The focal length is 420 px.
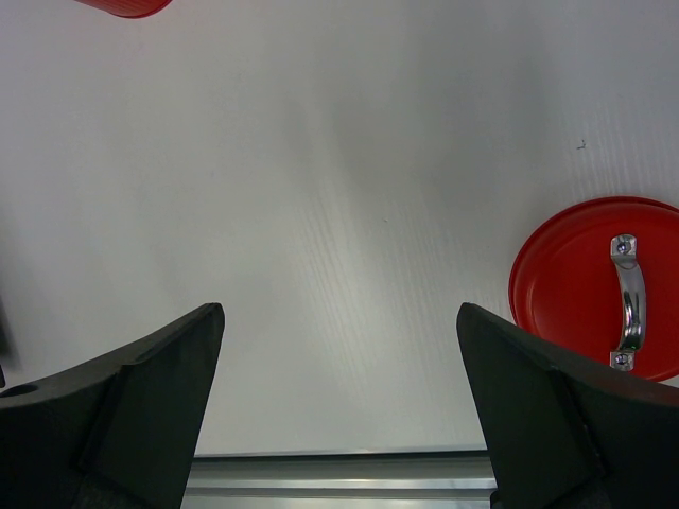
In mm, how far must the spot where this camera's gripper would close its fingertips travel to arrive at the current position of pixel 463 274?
137

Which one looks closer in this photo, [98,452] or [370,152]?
[98,452]

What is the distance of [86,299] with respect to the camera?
36.3 cm

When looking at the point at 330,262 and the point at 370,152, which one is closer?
the point at 370,152

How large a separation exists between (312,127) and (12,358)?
39.5 cm

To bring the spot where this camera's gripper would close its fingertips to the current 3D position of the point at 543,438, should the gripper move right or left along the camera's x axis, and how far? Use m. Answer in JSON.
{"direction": "right", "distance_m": 0.044}

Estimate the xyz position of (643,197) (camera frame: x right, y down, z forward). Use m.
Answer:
(0.162, -0.033, 0.222)

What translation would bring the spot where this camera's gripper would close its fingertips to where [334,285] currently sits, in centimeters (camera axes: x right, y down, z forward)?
(-0.5, -0.1, 14.1)

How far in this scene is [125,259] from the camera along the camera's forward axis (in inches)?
13.29

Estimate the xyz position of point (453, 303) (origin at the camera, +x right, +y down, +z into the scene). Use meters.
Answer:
(0.071, 0.029, 0.269)

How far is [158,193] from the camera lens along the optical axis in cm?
31.1

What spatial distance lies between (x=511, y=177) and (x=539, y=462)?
184mm

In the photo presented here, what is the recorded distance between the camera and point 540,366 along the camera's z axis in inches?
3.46

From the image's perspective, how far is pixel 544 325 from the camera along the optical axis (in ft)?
0.772

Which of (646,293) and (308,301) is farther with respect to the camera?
(308,301)

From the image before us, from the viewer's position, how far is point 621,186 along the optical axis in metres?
0.225

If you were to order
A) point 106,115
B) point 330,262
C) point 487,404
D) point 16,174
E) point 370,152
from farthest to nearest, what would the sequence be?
point 16,174, point 106,115, point 330,262, point 370,152, point 487,404

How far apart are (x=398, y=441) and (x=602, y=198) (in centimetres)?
21.4

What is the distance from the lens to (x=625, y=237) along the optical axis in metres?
0.210

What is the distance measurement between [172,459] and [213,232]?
21.9cm

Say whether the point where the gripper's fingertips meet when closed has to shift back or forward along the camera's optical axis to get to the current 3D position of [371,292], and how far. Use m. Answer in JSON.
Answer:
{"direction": "forward", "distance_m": 0.134}

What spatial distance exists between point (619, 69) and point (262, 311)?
0.869ft

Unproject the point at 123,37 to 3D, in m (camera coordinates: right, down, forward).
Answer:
(-0.153, -0.154, 0.286)

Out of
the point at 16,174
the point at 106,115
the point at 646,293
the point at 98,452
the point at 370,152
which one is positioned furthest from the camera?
the point at 16,174

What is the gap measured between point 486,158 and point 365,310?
125mm

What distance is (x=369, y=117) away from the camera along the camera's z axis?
0.253 m

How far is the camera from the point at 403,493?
32.0cm
